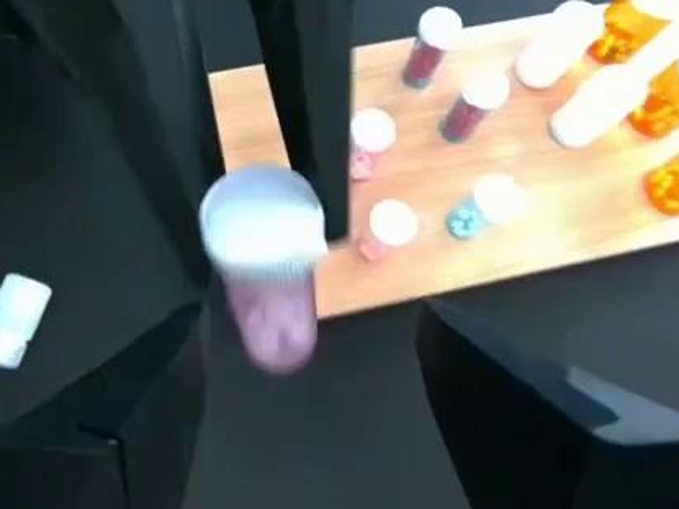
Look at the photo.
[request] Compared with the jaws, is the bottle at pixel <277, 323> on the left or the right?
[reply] left
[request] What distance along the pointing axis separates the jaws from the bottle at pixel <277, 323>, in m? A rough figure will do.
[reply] 0.01
